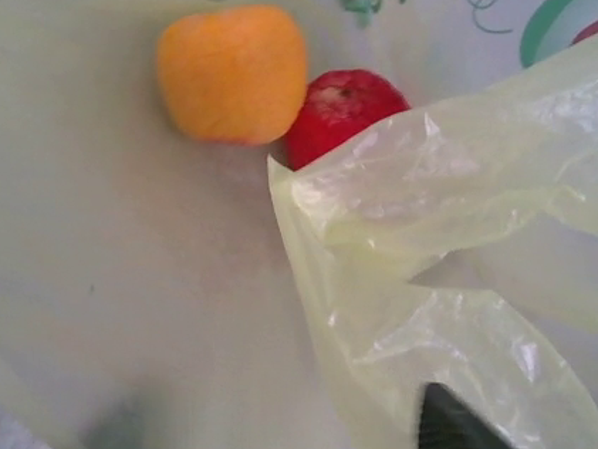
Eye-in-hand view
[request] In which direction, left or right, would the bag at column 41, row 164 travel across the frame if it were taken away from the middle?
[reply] Left
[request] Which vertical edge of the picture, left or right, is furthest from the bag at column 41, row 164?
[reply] Right
